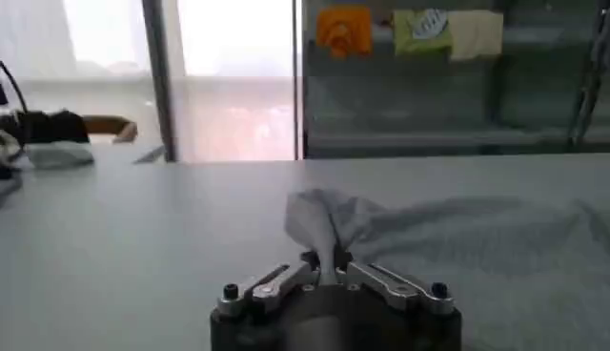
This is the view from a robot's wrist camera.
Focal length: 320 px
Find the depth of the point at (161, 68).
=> 62.5in
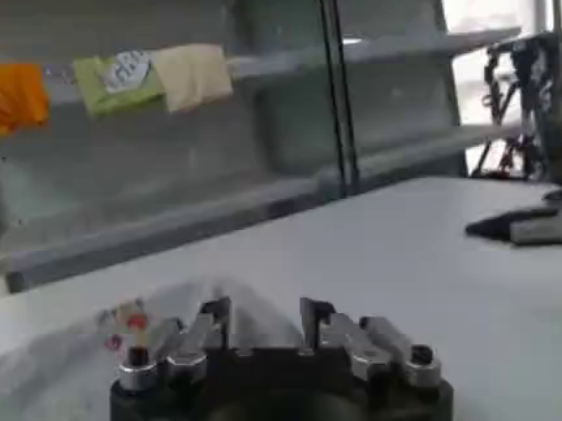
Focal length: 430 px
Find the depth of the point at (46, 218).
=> 49.8in
